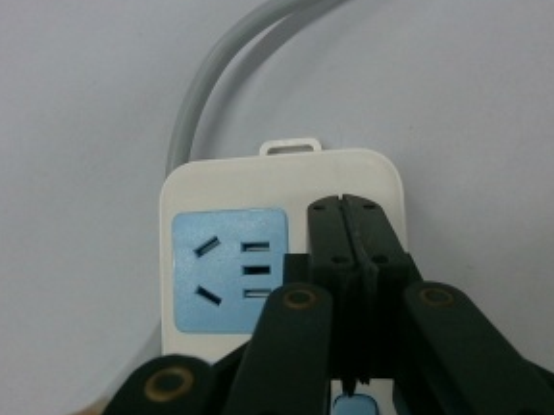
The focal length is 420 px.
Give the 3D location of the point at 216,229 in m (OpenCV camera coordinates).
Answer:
(-0.017, 0.006, 0.121)

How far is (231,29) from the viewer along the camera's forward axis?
14.2 centimetres

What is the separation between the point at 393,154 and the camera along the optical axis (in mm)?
139

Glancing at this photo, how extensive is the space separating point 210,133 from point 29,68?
0.09 m

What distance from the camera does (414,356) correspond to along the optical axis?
67 mm

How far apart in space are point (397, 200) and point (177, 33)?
11.1cm

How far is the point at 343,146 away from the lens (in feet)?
0.47

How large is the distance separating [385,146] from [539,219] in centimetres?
5.4

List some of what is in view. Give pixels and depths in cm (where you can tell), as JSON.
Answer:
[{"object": "blue socket panel", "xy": [227, 269], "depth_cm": 12.0}, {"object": "grey cord", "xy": [201, 83]}, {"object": "white power strip", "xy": [218, 189], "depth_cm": 12.3}]

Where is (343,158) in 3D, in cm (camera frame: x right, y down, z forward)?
(1.8, -1.3, 11.4)

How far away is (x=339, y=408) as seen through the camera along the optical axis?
0.09 m

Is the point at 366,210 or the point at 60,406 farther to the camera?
the point at 60,406

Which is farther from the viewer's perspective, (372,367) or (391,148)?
(391,148)

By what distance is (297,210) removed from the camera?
116 mm

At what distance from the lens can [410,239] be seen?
13.6cm

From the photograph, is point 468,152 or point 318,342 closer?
point 318,342

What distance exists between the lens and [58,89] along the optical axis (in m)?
0.18

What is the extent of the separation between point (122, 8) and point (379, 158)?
0.13m
